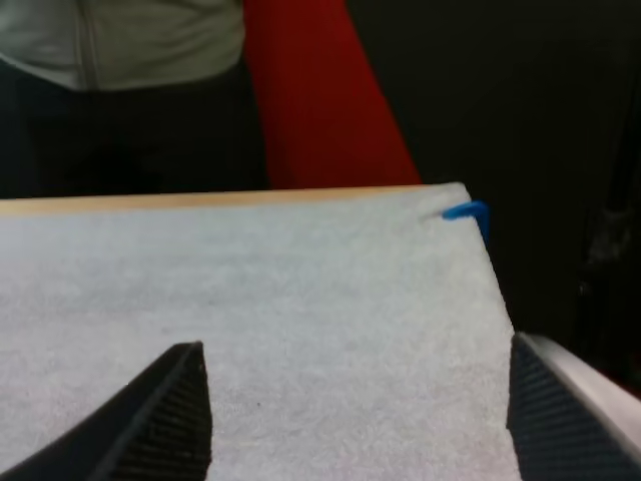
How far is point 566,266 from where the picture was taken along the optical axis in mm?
1162

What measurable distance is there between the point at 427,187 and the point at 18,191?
0.588 metres

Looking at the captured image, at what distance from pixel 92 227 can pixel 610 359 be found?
2.905 feet

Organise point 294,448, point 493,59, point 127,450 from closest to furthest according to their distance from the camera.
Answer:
point 127,450 < point 294,448 < point 493,59

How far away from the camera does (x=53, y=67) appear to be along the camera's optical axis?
80.8cm

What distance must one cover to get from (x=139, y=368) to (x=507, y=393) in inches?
12.65

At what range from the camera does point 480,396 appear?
1.664ft

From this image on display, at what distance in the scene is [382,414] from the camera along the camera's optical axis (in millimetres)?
496

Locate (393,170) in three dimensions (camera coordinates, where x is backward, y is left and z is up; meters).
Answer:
(-1.067, -0.114, 0.139)

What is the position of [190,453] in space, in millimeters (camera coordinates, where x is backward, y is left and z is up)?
(-105, 23, -35)

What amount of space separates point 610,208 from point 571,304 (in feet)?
1.037

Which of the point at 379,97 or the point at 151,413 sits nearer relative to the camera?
the point at 151,413

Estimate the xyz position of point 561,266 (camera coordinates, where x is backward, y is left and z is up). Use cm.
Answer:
(-116.2, -44.2, -3.1)

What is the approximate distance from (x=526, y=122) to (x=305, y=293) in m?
0.578

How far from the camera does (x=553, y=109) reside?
0.997 meters

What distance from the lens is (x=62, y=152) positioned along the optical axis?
864mm

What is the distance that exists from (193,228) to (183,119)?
0.204 metres

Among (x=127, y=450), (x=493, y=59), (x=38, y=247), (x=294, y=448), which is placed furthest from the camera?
(x=493, y=59)

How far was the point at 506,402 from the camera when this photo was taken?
500mm

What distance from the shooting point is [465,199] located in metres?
0.760

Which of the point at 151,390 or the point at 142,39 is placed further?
the point at 142,39

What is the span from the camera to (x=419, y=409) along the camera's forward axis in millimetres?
498

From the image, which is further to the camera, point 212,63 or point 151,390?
point 212,63
